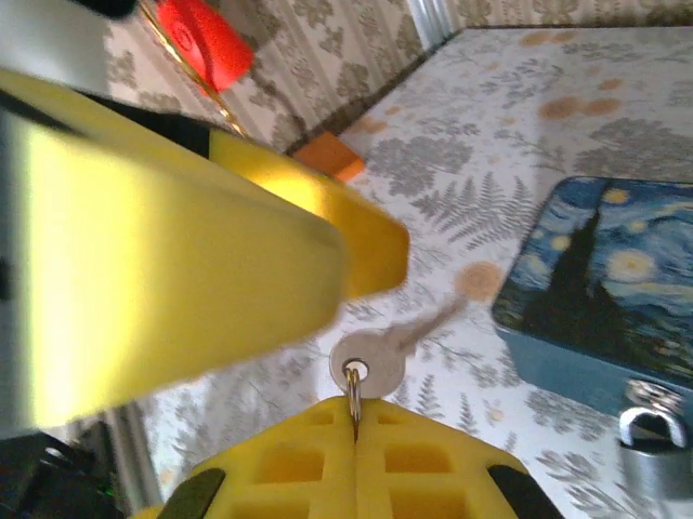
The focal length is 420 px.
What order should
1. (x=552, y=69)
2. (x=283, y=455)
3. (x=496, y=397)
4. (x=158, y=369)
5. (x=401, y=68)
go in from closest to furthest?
(x=158, y=369), (x=283, y=455), (x=496, y=397), (x=552, y=69), (x=401, y=68)

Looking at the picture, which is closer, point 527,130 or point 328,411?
point 328,411

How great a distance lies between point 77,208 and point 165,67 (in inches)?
23.83

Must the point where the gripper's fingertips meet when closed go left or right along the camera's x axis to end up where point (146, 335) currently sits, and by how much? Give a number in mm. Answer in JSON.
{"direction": "left", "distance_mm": 24}

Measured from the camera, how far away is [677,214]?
237 mm

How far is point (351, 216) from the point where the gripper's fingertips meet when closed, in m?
0.047

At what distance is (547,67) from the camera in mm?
518

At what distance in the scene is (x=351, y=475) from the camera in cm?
6.2

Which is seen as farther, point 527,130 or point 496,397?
point 527,130

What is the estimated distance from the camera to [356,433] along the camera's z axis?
0.242ft

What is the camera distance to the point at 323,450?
0.071 meters

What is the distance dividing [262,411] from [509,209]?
29.2cm

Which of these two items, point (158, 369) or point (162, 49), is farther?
point (162, 49)

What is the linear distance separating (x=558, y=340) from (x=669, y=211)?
0.339ft

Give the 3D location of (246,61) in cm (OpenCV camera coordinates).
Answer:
(-12.6, -24.1, 51.0)

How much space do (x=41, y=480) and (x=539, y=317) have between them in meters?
0.398

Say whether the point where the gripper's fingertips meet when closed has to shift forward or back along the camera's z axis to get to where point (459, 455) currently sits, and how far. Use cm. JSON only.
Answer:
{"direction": "back", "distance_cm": 2.7}

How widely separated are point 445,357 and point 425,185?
217 millimetres

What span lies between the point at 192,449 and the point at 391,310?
220mm

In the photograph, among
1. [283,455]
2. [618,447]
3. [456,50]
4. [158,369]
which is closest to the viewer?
[158,369]

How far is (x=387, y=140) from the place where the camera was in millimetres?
575

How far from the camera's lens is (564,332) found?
0.733 ft

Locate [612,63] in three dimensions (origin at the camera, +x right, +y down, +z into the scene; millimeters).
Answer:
(294, -220, 468)

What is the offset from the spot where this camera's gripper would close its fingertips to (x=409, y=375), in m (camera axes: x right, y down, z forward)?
(0.046, 0.056, 0.239)

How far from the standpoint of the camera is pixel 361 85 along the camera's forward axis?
28.43 inches

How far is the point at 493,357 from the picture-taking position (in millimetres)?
311

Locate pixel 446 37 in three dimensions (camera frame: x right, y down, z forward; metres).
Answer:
(0.172, -0.393, 0.743)
